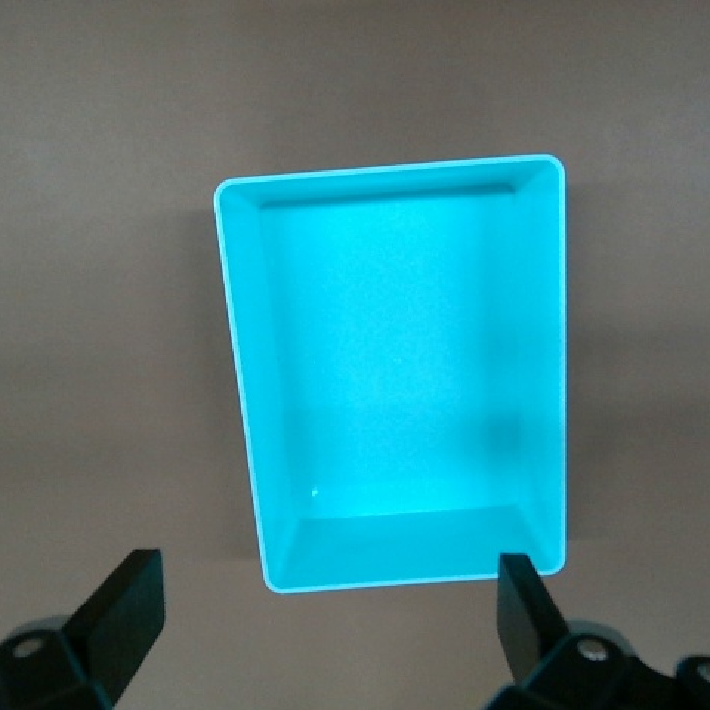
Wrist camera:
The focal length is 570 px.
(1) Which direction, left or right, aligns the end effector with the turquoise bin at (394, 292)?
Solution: right
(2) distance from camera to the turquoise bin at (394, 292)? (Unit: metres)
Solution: approx. 0.443 m
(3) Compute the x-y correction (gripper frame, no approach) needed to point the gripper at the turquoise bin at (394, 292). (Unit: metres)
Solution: right by 0.029 m; up by 0.077 m
